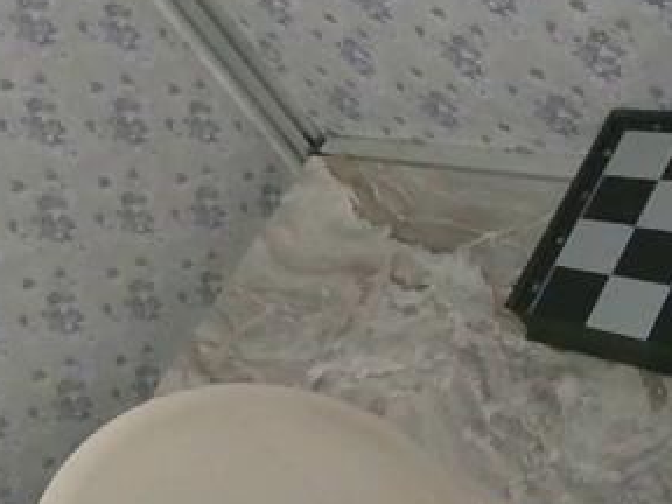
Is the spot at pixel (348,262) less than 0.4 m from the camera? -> no
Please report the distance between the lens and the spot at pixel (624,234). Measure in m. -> about 0.626 m
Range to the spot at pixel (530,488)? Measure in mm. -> about 594 mm
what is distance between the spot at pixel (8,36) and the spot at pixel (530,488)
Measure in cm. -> about 53.7 cm
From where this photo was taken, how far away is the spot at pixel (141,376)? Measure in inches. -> about 35.0 in
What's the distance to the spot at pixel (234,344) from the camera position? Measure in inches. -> about 32.2 in
